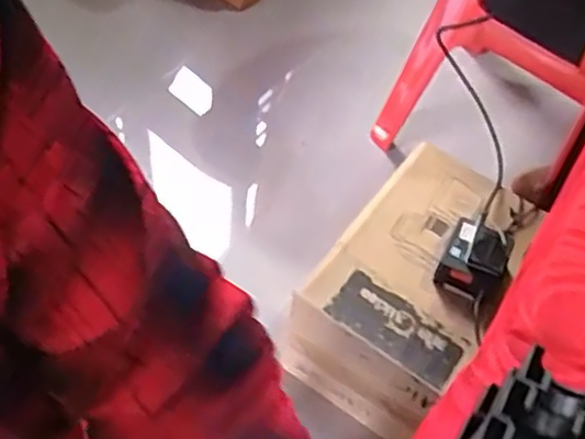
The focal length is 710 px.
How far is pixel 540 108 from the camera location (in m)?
1.326

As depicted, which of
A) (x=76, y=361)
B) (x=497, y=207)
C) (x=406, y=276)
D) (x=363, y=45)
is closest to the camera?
(x=76, y=361)

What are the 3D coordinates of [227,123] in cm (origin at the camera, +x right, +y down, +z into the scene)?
(-17.1, -25.4, 188.0)

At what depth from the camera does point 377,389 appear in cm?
85.7

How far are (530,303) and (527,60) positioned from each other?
0.569 meters

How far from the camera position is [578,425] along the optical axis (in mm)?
354

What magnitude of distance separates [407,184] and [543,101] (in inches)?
19.05

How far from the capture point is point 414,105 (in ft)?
3.921

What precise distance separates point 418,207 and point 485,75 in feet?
1.781

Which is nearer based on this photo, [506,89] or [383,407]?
[383,407]

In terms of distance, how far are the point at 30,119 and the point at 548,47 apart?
2.718ft

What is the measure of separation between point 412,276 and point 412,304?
0.135ft

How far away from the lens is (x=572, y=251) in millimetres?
528

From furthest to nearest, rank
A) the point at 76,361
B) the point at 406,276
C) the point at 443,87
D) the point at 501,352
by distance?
1. the point at 443,87
2. the point at 406,276
3. the point at 501,352
4. the point at 76,361

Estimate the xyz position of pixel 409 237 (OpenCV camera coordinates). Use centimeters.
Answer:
(14.8, 2.3, 90.1)

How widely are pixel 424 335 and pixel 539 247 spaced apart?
316mm

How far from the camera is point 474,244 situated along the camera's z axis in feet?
2.734

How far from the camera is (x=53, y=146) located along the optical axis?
231 mm

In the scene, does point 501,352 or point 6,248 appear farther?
point 501,352

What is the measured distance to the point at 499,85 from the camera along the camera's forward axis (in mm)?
1377

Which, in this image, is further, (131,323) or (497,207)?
(497,207)

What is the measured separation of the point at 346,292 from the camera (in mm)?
845

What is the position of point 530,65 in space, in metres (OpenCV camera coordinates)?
(0.324, -0.210, 0.974)
